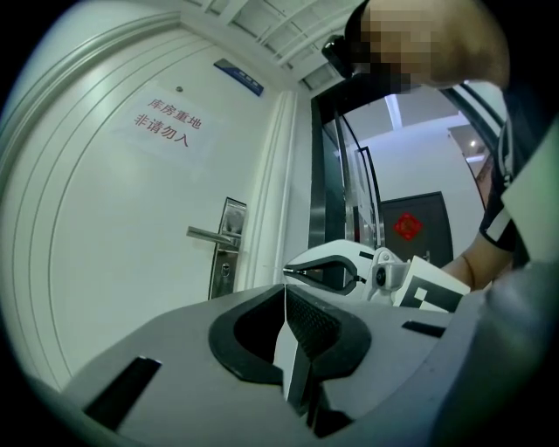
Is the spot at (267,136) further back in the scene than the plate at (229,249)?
Yes.

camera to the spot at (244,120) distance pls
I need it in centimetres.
It's roughly 44.2 centimetres from the lens.

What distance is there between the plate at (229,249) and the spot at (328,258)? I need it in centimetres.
Roughly 29.0 centimetres.

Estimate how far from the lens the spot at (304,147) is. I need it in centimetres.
Depth: 68.4 centimetres.

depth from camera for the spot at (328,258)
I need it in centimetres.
Roughly 15.8 centimetres.

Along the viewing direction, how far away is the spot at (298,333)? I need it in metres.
0.085 metres.

